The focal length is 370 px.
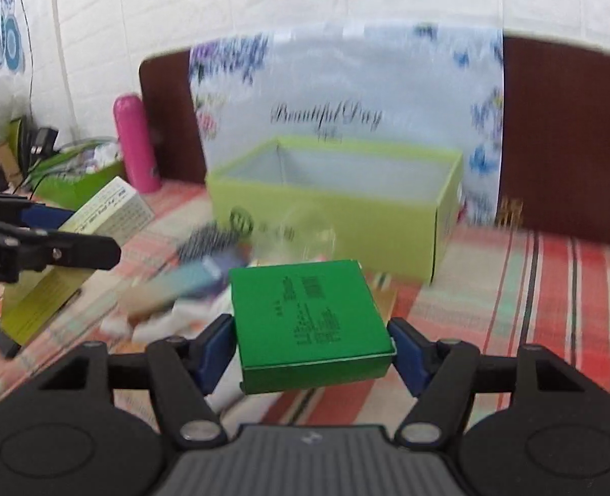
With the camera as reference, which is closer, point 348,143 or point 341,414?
point 341,414

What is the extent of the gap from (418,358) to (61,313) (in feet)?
1.436

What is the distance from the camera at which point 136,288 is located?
347 millimetres

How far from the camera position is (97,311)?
1.272ft

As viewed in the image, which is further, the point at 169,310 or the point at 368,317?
the point at 169,310

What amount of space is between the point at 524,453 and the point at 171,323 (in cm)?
31.0

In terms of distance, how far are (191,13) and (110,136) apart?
1.359 feet

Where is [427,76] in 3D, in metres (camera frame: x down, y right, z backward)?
(-0.204, 0.146, -0.400)

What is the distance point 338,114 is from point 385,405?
0.372 meters

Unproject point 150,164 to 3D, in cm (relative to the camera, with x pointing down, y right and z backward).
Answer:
(-15.8, -30.0, -67.3)

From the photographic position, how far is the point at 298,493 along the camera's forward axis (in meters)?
0.045

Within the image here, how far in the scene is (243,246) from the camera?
1.530 feet

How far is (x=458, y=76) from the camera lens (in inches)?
15.04

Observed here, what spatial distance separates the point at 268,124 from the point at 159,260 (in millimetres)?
257

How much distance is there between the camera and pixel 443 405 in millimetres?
65

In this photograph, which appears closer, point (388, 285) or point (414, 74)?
point (388, 285)

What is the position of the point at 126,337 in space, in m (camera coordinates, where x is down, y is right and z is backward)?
(0.094, -0.183, -0.349)

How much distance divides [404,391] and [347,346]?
181 mm

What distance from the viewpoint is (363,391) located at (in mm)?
274

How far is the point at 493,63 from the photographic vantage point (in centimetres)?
35.2

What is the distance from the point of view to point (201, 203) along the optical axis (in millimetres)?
601

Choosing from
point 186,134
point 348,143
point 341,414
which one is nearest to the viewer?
point 341,414

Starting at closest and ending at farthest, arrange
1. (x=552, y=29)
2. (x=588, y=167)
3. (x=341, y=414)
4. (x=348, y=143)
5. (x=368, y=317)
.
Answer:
(x=368, y=317) < (x=341, y=414) < (x=552, y=29) < (x=588, y=167) < (x=348, y=143)
